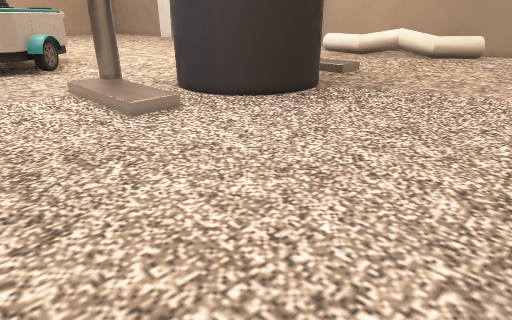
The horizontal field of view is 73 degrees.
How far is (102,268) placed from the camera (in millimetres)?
281

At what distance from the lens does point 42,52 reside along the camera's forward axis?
1229 millimetres

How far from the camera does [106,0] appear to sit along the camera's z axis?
0.90 meters

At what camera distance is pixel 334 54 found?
6.043 ft

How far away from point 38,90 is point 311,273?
1.00 metres

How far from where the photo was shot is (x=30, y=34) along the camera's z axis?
4.116 ft

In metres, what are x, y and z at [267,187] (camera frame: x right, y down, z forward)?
(0.014, 0.033, 0.412)

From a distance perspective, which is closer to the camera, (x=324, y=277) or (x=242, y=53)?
(x=324, y=277)

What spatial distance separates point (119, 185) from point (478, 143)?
0.54 metres

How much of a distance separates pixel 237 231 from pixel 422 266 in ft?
0.53

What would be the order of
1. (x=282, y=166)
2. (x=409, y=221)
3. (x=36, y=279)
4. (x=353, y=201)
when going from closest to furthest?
(x=36, y=279), (x=409, y=221), (x=353, y=201), (x=282, y=166)

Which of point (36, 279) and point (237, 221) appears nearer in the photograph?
point (36, 279)

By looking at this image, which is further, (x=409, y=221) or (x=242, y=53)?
(x=242, y=53)

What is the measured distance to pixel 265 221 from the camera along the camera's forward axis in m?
0.34

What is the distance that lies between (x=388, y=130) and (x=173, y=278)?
0.48 metres

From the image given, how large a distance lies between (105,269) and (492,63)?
1.71 metres

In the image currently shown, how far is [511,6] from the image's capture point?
159.2 cm

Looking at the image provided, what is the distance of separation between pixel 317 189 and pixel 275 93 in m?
0.54

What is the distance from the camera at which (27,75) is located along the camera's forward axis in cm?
122.6

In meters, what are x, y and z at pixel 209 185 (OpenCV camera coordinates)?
(-0.056, 0.031, 0.418)

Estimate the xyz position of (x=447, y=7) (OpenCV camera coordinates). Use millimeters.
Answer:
(983, -783, 1771)

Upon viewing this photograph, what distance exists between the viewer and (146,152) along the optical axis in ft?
1.71

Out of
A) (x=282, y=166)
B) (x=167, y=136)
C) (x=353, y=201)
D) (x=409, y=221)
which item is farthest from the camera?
(x=167, y=136)
